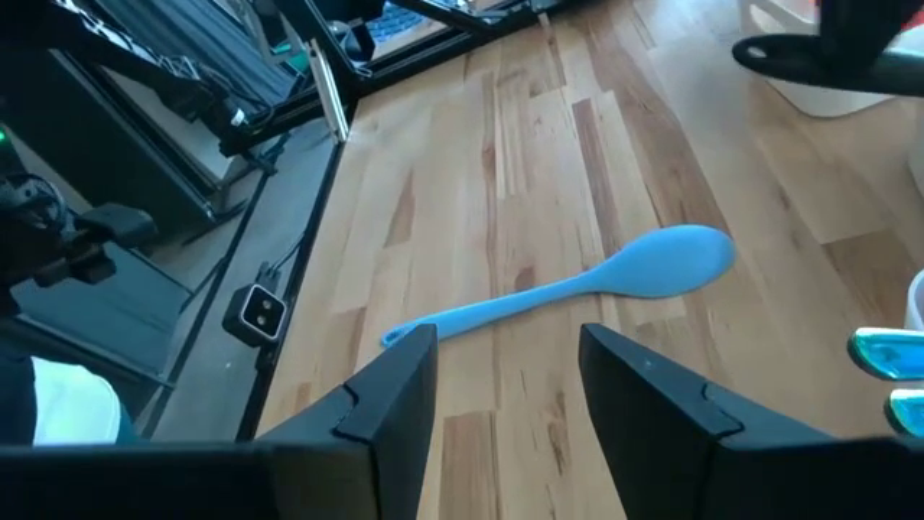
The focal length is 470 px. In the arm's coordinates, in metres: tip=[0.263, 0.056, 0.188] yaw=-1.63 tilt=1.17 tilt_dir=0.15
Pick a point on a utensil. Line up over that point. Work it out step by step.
Utensil: at (679, 257)
Where the gripper would land: below the image
Error right in the image ≈ 0.059 m
Error up in the image ≈ 0.166 m
Image right, in the arm's axes = (cos(yaw), sin(yaw)) = (cos(-1.63), sin(-1.63)) = (-0.059, -0.998)
Image up, in the arm's axes = (-sin(yaw), cos(yaw)) = (0.998, -0.059)
Move = error right * image right + error up * image up = 0.059 * (-0.059, -0.998) + 0.166 * (0.998, -0.059) = (0.162, -0.069) m
Target = tip + move = (0.263, 0.056) + (0.162, -0.069) = (0.425, -0.013) m
Distance to move = sqrt(0.162^2 + (-0.069)^2) = 0.176 m
Lined up to begin with (within 0.02 m)? 0.176 >= 0.02, so no
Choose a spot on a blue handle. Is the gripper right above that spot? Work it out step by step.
Blue handle: at (456, 319)
Where the gripper would land: below the image
Error right in the image ≈ -0.112 m
Error up in the image ≈ 0.162 m
Image right, in the arm's axes = (cos(yaw), sin(yaw)) = (cos(-1.63), sin(-1.63)) = (-0.059, -0.998)
Image up, in the arm's axes = (-sin(yaw), cos(yaw)) = (0.998, -0.059)
Move = error right * image right + error up * image up = -0.112 * (-0.059, -0.998) + 0.162 * (0.998, -0.059) = (0.168, 0.102) m
Target = tip + move = (0.263, 0.056) + (0.168, 0.102) = (0.431, 0.158) m
Distance to move = sqrt(0.168^2 + 0.102^2) = 0.197 m
Lined up (within 0.02 m)? 0.197 >= 0.02, so no
